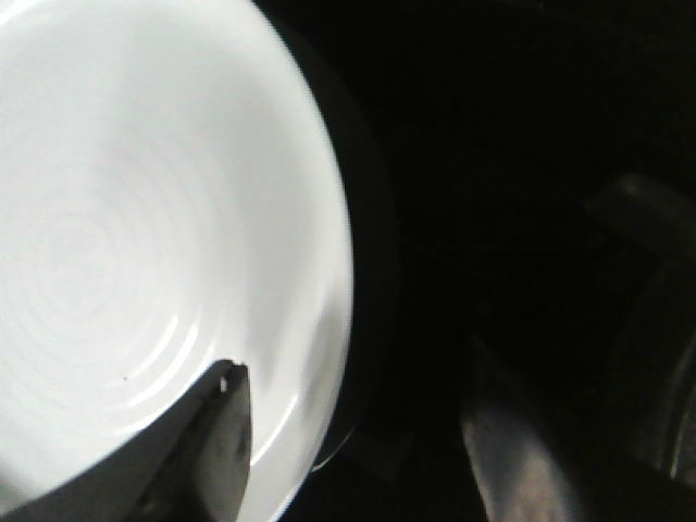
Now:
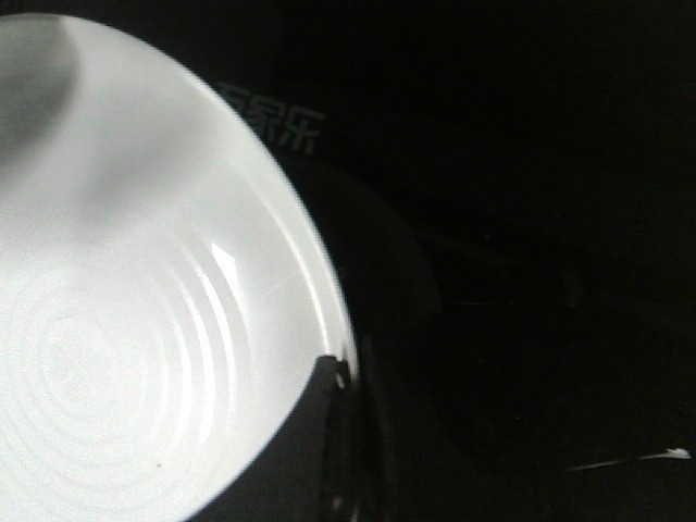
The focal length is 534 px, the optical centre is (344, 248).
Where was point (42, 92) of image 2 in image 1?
out of view
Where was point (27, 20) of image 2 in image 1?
out of view
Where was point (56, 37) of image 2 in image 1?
out of view
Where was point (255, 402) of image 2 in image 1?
out of view
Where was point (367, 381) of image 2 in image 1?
on the gripper
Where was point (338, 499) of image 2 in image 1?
on the gripper
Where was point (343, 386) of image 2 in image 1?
on the gripper
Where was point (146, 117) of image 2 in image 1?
out of view
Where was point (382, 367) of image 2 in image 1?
on the gripper
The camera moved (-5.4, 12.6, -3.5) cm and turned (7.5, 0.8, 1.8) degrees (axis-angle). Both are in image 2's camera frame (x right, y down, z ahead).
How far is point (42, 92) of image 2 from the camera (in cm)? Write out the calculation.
Same point in image 1: out of view, so can't triangulate
Estimated depth ≈ 15.2 cm
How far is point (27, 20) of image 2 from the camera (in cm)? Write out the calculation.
Same point in image 1: out of view, so can't triangulate
Estimated depth ≈ 14.3 cm
